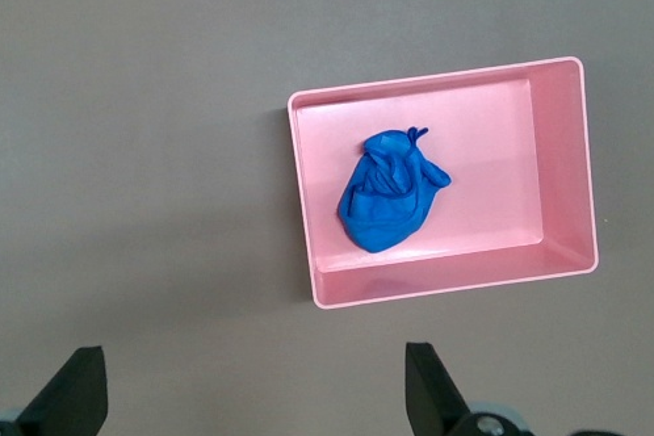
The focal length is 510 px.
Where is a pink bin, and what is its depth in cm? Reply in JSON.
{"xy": [512, 219], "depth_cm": 65.3}
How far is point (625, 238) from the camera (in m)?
0.656
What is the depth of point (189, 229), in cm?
65.2
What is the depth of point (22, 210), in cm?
64.8
